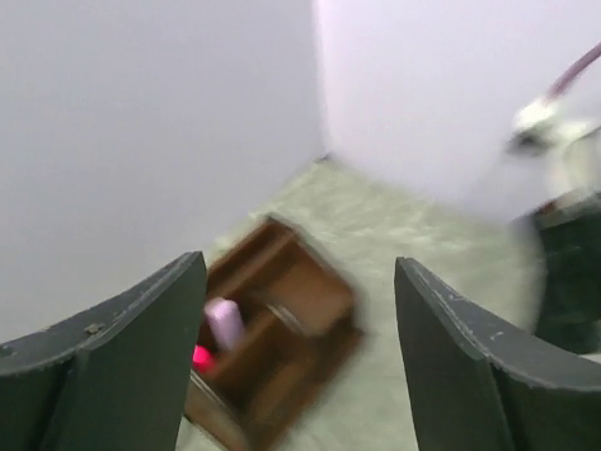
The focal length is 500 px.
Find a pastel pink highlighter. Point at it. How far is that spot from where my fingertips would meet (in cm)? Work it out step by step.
Where the fingertips would meet: at (300, 265), depth ≈ 14.9 cm
Pastel pink highlighter: at (224, 316), depth ≈ 47.9 cm
Forward = object depth − fingertip depth = 47.9 − 14.9 = 33.0 cm
Right of the fingertips ≈ -8.6 cm
Down from the fingertips ≈ 8.9 cm
Distance = √(forward² + right² + down²) = √(33.0² + (-8.6)² + 8.9²) = 35.2 cm
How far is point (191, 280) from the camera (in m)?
0.130
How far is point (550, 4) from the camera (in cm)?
54.4
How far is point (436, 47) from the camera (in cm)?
65.7
